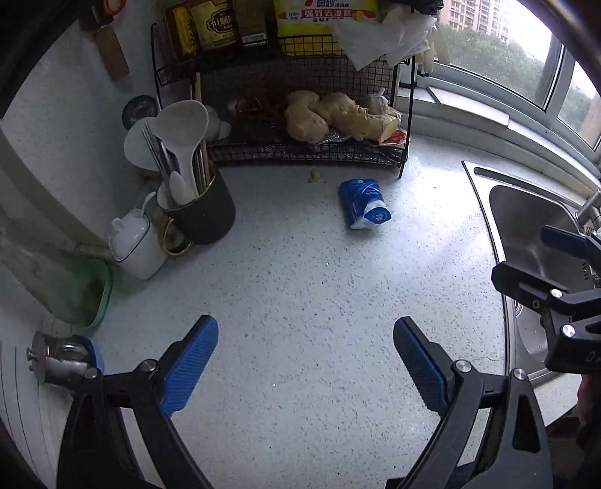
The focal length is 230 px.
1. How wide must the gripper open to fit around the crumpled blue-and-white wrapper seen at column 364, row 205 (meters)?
0.060 meters
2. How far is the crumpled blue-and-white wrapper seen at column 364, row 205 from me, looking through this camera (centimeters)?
29.3 centimeters
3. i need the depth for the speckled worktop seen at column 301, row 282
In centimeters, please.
28.1 centimeters
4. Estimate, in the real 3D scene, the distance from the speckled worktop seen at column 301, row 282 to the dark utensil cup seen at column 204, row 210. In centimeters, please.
14.9 centimeters
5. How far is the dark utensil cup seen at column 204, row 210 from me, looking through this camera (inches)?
10.3 inches
